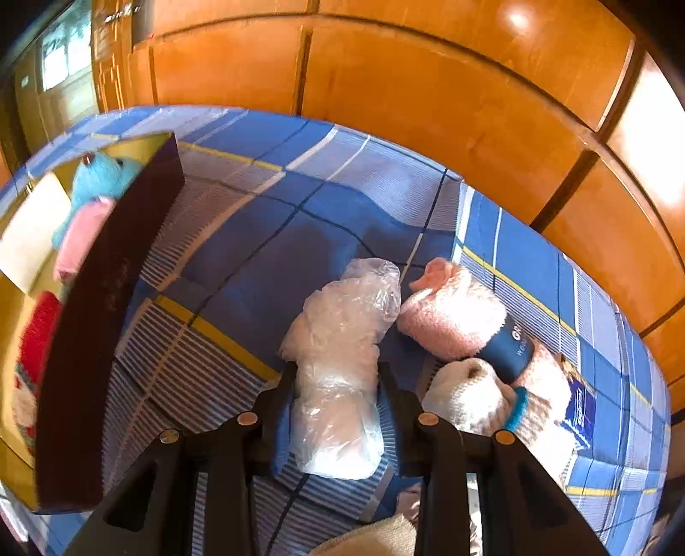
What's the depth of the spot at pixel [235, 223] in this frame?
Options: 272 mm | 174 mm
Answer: 174 mm
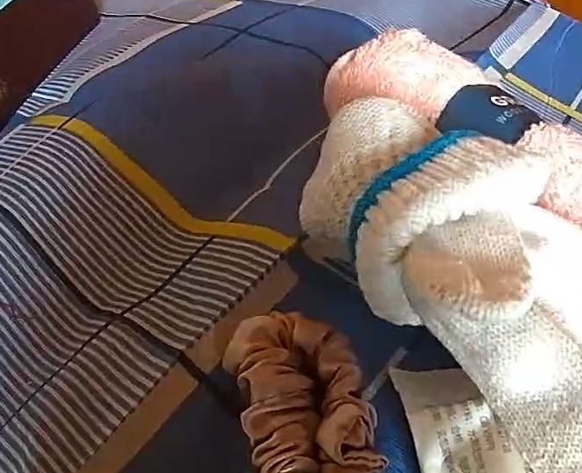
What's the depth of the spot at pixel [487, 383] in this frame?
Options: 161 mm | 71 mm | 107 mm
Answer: 107 mm
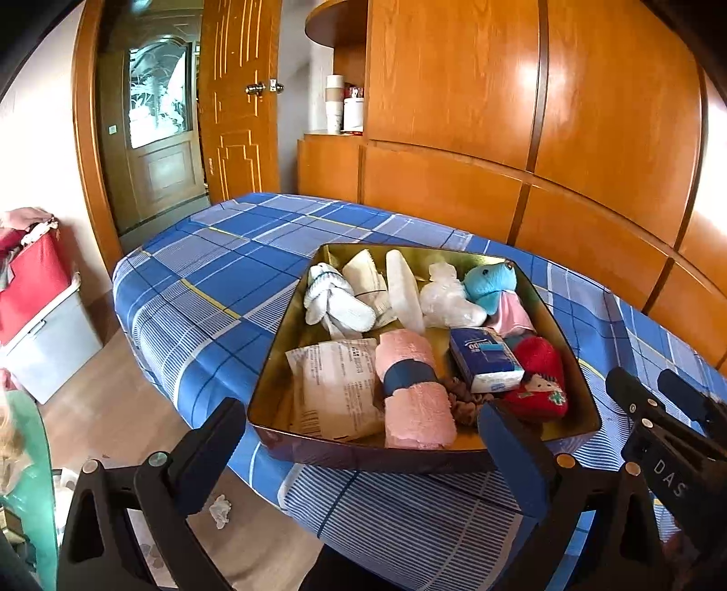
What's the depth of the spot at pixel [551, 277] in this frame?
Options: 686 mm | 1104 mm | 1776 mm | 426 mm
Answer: 426 mm
